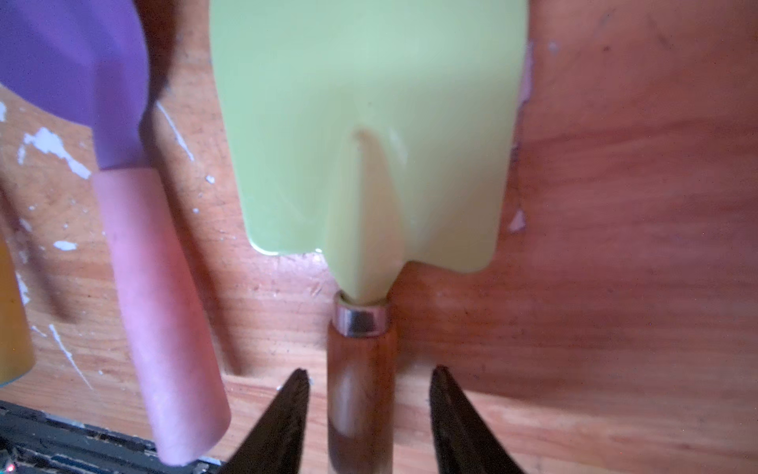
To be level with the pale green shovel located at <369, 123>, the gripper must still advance 1.4 cm.
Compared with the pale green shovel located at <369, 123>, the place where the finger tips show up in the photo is lower.
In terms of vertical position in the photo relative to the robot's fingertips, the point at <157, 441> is further down.
